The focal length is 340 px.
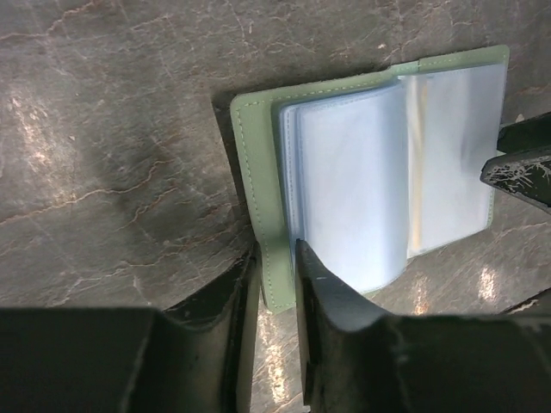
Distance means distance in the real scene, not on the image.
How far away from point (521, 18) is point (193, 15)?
0.557ft

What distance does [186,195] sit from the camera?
0.132 m

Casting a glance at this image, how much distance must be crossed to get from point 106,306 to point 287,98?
0.109 meters

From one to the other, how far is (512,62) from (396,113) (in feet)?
0.305

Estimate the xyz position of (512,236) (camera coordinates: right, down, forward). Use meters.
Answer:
(0.162, 0.020, 0.234)

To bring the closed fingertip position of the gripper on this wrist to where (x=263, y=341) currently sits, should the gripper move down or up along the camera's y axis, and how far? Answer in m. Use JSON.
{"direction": "down", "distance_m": 0.048}

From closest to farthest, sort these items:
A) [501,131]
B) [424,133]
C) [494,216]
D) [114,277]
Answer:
[114,277] → [424,133] → [501,131] → [494,216]

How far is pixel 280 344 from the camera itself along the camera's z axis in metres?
0.176

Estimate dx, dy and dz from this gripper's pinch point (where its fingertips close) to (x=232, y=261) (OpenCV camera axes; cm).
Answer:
(-1.9, 0.5, 0.0)

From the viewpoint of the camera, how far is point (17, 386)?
29 millimetres

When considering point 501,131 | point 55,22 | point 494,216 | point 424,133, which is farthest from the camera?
point 494,216

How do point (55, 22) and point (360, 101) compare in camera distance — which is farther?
point (360, 101)

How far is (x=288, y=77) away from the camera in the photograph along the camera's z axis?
134mm

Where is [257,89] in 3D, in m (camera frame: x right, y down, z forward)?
(-0.009, -0.046, 0.131)

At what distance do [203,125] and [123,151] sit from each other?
0.098 feet

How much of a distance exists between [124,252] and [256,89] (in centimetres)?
8.1

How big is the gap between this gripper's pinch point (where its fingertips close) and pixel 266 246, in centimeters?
0.5

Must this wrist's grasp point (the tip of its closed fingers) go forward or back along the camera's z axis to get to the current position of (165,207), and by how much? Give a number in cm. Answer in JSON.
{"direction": "back", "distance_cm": 1.9}

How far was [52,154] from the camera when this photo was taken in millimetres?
110

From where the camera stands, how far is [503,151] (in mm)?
188

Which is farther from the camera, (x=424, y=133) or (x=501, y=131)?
(x=501, y=131)

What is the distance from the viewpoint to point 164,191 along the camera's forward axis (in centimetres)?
12.8

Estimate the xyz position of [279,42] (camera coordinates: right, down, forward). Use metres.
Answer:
(0.000, -0.063, 0.128)

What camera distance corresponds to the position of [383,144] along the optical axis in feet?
0.472

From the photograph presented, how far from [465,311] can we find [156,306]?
0.692 ft

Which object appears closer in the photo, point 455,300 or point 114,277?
point 114,277

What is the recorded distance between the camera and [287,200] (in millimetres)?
140
